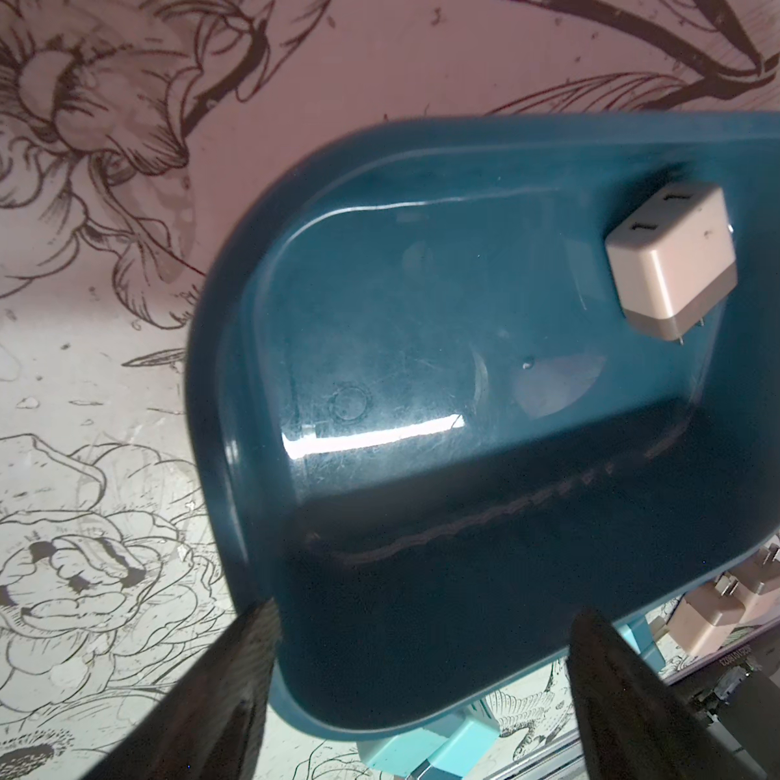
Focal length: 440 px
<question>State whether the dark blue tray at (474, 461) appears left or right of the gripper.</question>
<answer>right</answer>
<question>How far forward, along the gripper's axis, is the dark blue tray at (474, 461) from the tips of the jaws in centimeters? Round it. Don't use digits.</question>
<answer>nine centimetres</answer>
